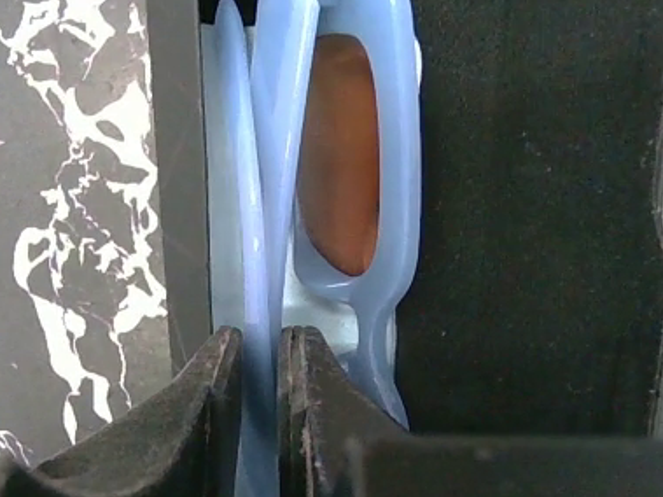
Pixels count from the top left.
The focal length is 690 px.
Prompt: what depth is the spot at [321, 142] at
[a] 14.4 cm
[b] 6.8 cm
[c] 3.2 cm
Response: [a] 14.4 cm

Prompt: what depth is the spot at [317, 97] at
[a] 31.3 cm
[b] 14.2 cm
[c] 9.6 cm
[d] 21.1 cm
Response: [b] 14.2 cm

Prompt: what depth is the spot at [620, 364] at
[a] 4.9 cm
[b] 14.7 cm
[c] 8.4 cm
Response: [b] 14.7 cm

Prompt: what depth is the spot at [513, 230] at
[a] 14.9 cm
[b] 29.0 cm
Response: [a] 14.9 cm

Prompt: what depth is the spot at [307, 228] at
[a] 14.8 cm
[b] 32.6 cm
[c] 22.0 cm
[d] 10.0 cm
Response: [a] 14.8 cm

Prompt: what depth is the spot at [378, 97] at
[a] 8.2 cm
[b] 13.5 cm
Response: [b] 13.5 cm

